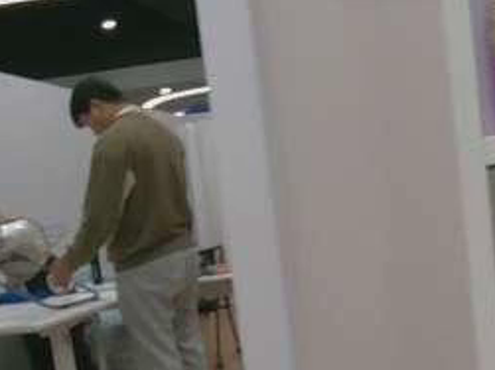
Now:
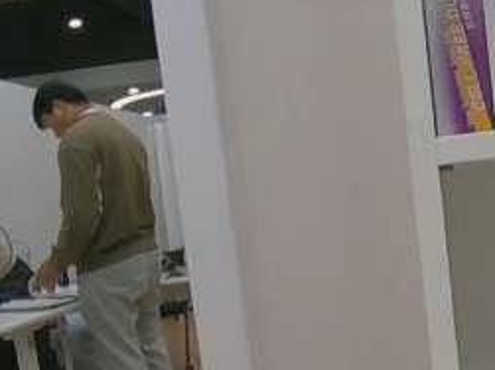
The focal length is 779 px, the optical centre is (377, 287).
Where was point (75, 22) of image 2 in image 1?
[109, 23]
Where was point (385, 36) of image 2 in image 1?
[428, 36]
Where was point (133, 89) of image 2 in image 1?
[165, 89]
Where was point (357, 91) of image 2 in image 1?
[400, 91]
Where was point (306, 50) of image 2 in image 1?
[349, 50]
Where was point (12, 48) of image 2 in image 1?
[48, 49]
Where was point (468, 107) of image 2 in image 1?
out of view
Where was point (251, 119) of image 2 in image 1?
[294, 119]
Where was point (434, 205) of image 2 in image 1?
[482, 205]
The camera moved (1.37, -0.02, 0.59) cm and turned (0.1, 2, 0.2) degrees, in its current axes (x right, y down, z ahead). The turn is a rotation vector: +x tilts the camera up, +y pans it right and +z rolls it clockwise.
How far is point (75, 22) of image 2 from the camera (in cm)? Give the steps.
Match in image 1: (109, 23)
Lens distortion: small
Without the rotation = (109, 23) rotated by (-0.1, -2, -0.2) degrees = (77, 22)
Shift in x = 77 - 75 = 2 px, too small to triangulate
Depth by eye ≈ 594.2 cm
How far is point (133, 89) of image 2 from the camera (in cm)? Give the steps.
Match in image 1: (165, 89)
Lens distortion: small
Without the rotation = (165, 89) rotated by (-0.1, -2, -0.2) degrees = (135, 89)
Shift in x = 135 - 133 = 2 px, too small to triangulate
Depth by eye ≈ 576.0 cm
